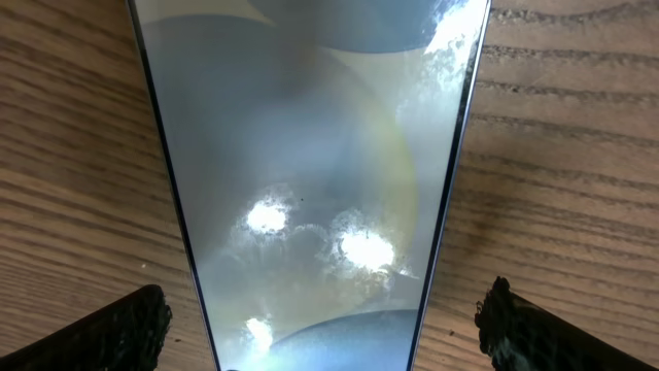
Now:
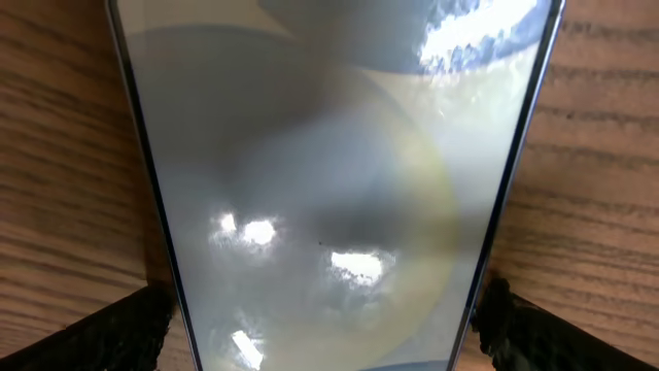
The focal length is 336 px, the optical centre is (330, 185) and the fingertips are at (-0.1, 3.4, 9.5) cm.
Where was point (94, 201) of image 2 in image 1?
[116, 164]
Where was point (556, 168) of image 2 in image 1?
[507, 137]
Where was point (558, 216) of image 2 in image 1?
[512, 181]
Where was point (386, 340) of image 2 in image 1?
[362, 289]
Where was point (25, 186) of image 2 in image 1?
[59, 149]
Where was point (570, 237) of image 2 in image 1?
[525, 200]
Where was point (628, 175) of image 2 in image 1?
[571, 144]
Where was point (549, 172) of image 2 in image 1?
[501, 141]
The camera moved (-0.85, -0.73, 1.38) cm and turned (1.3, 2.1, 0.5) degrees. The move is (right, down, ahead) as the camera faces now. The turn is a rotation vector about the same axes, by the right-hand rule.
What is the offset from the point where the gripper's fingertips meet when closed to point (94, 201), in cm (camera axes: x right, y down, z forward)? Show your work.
Same point in image 1: (116, 164)
Lens distortion: small
With the camera's turn undone = (116, 164) rotated by (-1.3, -2.1, -0.5) degrees = (98, 173)
Disparity in y = 173 - 201 = -28 px
Pixels from centre = 173 - 185 = -12 px
Depth = (focal length * move down - pixels from centre * move ahead) / disparity = (336 * (-0.73) - (-12) * 1.38) / (-28) = (-245.28 - (-16.56)) / (-28) = -228.72 / (-28) = 8.2 cm
Right of the camera = (x - centre x) * depth / focal length = (94 - 330) * 8.2 / 336 = -5.8 cm
Down from the camera = (y - centre y) * depth / focal length = (201 - 185) * 8.2 / 336 = 0.4 cm
Offset = (right, down, depth) - fingertips = (-5.8, 0.4, 8.2) - (-0.1, 3.4, 9.5) = (-5.7, -3.0, -1.3) cm
Between the fingers? no
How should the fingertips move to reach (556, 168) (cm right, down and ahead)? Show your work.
Same point in image 1: (507, 137)
Lens distortion: small
With the camera's turn undone = (507, 137) rotated by (-1.3, -2.1, -0.5) degrees = (491, 144)
Disparity in x = 491 - 556 = -65 px
Pixels from centre = 491 - 330 = 161 px
Depth = (focal length * move right - pixels from centre * move ahead) / disparity = (336 * (-0.85) - 161 * 1.38) / (-65) = (-285.6 - 222.18) / (-65) = -507.78 / (-65) = 7.8 cm
Right of the camera = (x - centre x) * depth / focal length = (556 - 330) * 7.8 / 336 = 5.2 cm
Down from the camera = (y - centre y) * depth / focal length = (168 - 185) * 7.8 / 336 = -0.4 cm
Offset = (right, down, depth) - fingertips = (5.2, -0.4, 7.8) - (-0.1, 3.4, 9.5) = (5.3, -3.8, -1.7) cm
Between the fingers? no
